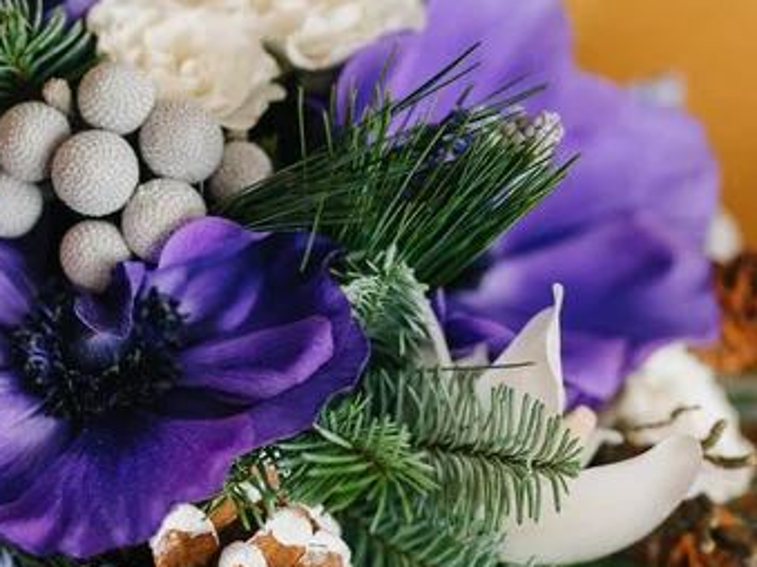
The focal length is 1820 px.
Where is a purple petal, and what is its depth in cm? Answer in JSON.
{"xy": [121, 483], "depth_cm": 26.8}
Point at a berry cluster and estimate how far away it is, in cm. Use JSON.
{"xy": [110, 170], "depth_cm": 27.8}
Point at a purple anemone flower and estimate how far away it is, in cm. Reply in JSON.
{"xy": [590, 210], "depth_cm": 33.9}
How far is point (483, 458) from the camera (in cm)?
27.8
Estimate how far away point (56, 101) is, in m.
0.28
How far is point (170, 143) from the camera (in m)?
0.28
